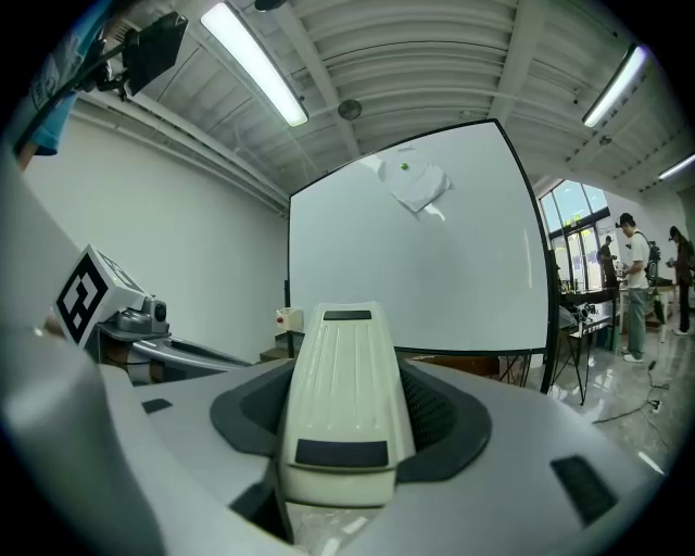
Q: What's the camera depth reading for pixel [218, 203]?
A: 1.65 m.
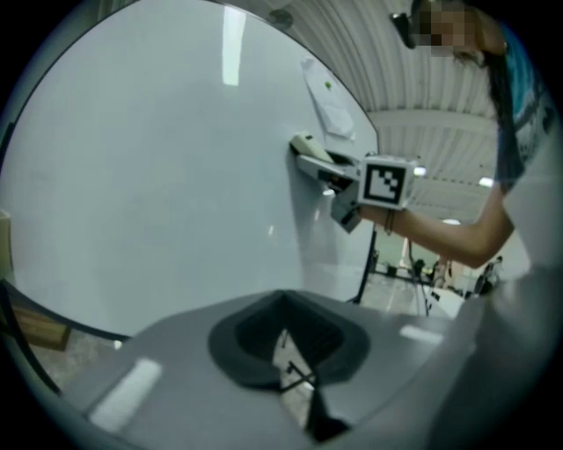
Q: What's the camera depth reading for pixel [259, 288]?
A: 0.23 m.
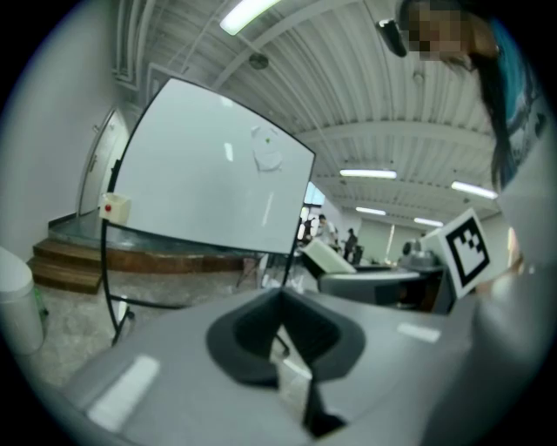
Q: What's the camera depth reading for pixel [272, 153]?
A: 0.83 m.
